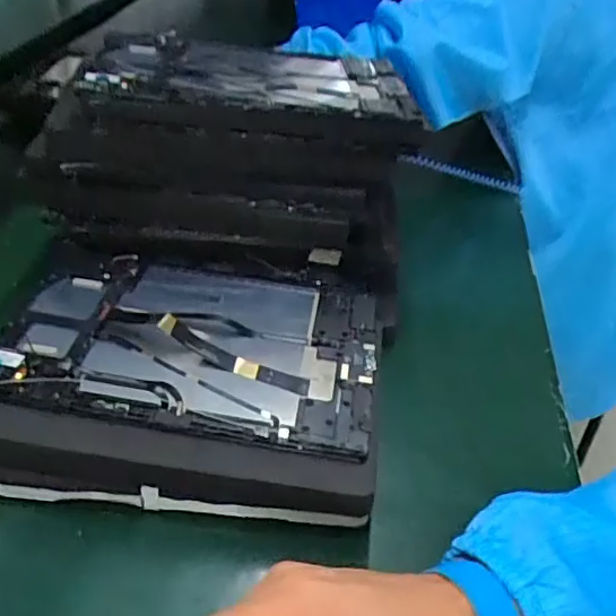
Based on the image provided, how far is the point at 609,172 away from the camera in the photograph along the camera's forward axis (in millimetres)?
763

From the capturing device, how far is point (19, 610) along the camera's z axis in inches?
13.22

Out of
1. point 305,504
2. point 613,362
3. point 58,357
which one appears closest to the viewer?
point 305,504

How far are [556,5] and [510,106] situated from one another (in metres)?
0.112

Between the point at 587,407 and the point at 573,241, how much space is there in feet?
0.982

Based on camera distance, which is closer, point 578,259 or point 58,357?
point 58,357

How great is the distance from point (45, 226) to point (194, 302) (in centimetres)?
12.9

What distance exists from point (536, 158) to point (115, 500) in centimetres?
59.5

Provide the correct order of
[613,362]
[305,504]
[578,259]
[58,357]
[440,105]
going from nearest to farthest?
[305,504]
[58,357]
[440,105]
[578,259]
[613,362]

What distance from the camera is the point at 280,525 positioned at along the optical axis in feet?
1.265

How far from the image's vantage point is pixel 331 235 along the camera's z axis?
48.3cm

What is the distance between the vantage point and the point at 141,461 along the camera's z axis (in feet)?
1.179

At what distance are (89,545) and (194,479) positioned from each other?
0.072 meters

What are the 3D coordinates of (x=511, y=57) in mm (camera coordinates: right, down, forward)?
(220, -271, 689)

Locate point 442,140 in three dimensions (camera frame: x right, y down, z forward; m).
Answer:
(0.150, -0.186, 0.713)

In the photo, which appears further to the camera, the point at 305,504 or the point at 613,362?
the point at 613,362

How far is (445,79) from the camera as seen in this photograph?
66.6 cm

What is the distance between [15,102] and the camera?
0.761 m

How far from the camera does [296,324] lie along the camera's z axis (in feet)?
1.473

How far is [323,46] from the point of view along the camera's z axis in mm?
645

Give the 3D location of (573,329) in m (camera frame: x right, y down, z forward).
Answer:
(0.361, 0.029, 0.872)
